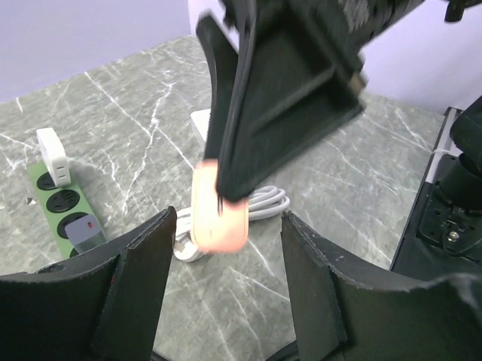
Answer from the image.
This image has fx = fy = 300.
**Question:** From the camera's view, which side of the green power strip, right or left, is farther from the gripper? Return JSON.
**Answer:** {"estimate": "left"}

**Question:** Which way, left or right, would I slide the gripper in a photo edit to move it away from the green power strip? Return JSON.
**Answer:** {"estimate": "right"}

**Question:** Coming at the white plug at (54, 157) from the side nearest the gripper: is that from the right or left in the image? Return JSON.
**Answer:** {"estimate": "right"}

**Question:** With scissors working up from the picture's bottom, which of the white plug or the green power strip do they reach first? Return JSON.
**Answer:** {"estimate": "the green power strip"}

